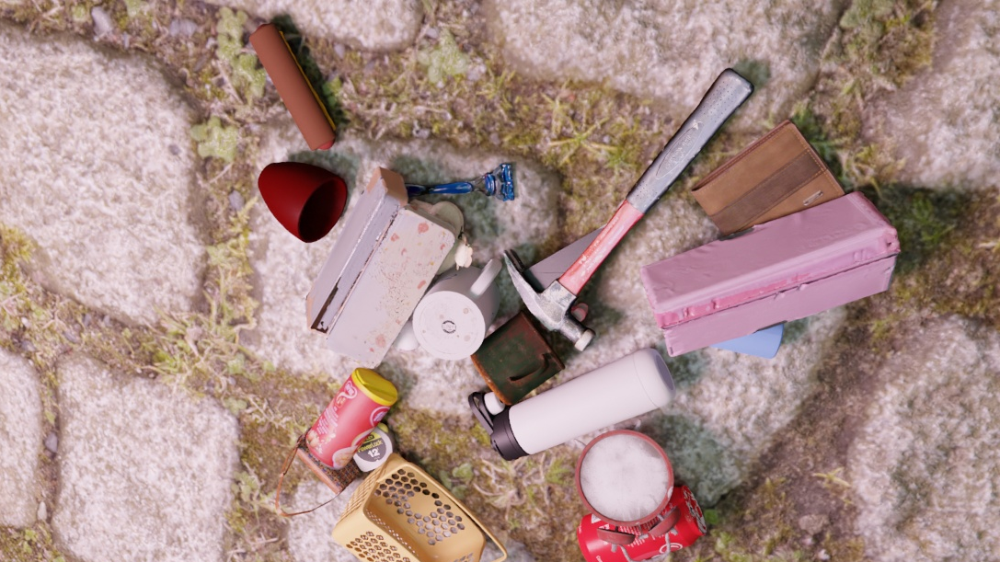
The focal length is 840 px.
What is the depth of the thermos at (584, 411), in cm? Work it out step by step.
Edge pixels: (485, 428), (672, 379)
True span parallel to the image plane ≈ 23.1 cm
Span in pixels = sqrt((672 - 485)^2 + (428 - 379)^2) = 193 px
Distance from the camera = focal length * true span / span in pixels = 840 * 23.1 / 193 = 100.5 cm
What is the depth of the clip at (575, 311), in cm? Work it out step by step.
Edge pixels: (542, 321), (589, 313)
True span parallel to the image plane ≈ 5.6 cm
Span in pixels = sqrt((589 - 542)^2 + (321 - 313)^2) = 48 px
Distance from the camera = focal length * true span / span in pixels = 840 * 5.6 / 48 = 98.0 cm
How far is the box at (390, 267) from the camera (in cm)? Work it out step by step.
Edge pixels: (416, 208), (331, 349)
True span parallel to the image plane ≈ 19.5 cm
Span in pixels = sqrt((416 - 331)^2 + (349 - 208)^2) = 165 px
Distance from the camera = focal length * true span / span in pixels = 840 * 19.5 / 165 = 99.3 cm
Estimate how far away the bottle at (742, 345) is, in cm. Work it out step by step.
Edge pixels: (669, 354), (783, 326)
True span parallel to the image plane ≈ 13.0 cm
Span in pixels = sqrt((783 - 669)^2 + (354 - 326)^2) = 117 px
Distance from the camera = focal length * true span / span in pixels = 840 * 13.0 / 117 = 93.3 cm
